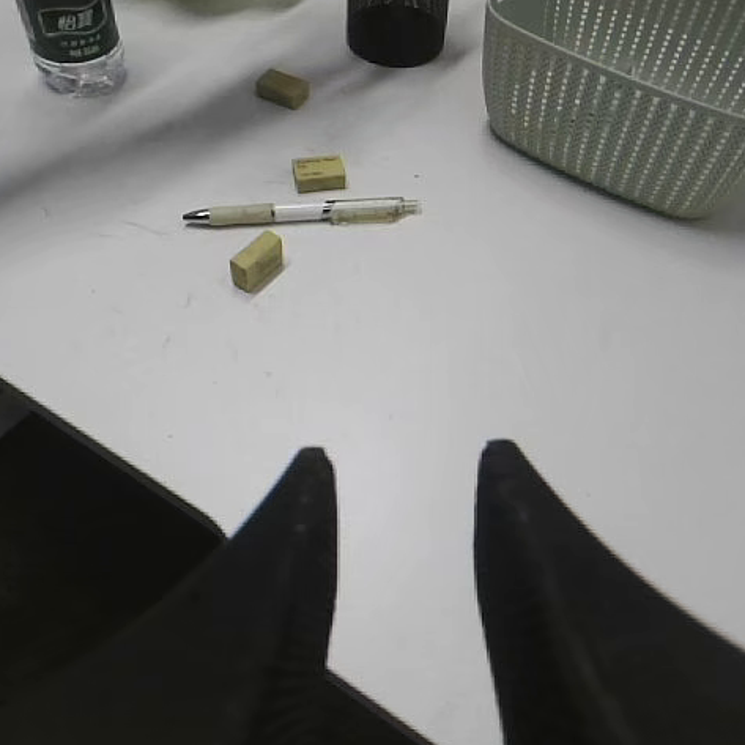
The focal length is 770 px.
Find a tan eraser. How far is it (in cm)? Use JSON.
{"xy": [259, 263], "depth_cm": 43.5}
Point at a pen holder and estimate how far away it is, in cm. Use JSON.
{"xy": [394, 30], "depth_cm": 57.5}
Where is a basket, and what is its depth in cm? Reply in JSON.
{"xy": [651, 96], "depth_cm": 44.7}
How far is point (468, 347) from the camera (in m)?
0.430
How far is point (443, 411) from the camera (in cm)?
40.2
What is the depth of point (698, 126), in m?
0.445
